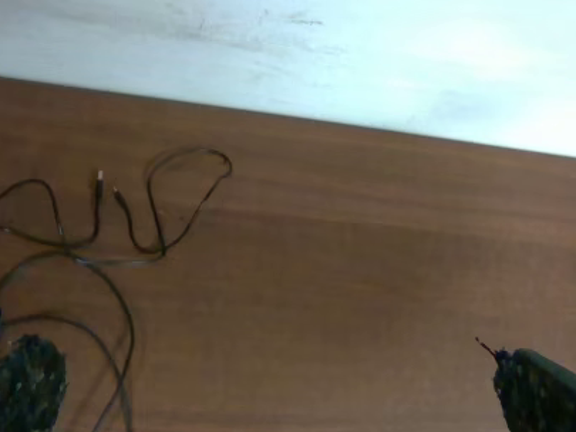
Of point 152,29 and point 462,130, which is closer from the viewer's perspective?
point 152,29

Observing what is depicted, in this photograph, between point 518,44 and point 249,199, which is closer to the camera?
point 518,44

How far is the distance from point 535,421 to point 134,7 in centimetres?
51.6

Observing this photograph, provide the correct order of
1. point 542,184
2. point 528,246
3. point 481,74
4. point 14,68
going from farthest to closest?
point 542,184, point 528,246, point 14,68, point 481,74

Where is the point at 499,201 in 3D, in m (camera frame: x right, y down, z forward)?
(0.302, -0.021, 0.652)

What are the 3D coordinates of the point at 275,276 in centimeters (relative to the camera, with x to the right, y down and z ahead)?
(-1.5, 7.2, 55.4)

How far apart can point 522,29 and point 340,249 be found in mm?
318

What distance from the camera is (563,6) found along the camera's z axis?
1.466 feet

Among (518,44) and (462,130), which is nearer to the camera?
(518,44)

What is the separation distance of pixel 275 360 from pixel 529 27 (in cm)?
44.9

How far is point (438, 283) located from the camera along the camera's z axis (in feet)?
1.92

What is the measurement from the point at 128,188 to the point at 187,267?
0.409 feet

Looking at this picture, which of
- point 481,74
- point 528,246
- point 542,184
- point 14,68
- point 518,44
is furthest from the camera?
point 542,184

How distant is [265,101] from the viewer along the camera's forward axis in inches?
24.42

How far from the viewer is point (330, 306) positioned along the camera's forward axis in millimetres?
551

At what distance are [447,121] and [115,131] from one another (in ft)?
1.47

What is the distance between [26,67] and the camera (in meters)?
0.58

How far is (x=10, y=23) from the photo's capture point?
0.51 metres

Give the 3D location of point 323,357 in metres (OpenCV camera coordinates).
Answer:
(0.041, 0.161, 0.527)

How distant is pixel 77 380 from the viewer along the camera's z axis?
1.563ft

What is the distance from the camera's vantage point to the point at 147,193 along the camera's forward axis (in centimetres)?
56.7

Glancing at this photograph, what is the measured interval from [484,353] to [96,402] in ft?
1.46

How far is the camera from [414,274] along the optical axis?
58.5 cm
